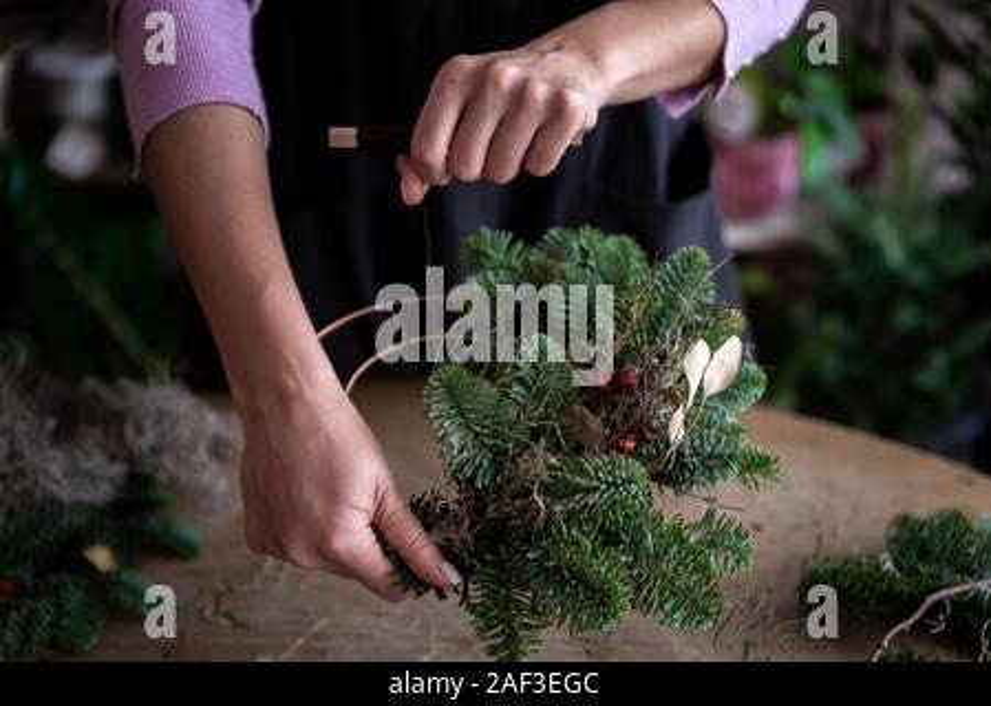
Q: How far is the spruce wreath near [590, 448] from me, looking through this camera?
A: around 1.18 m
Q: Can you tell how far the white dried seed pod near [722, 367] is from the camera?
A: around 1.21 m
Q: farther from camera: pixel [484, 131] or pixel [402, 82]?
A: pixel [402, 82]
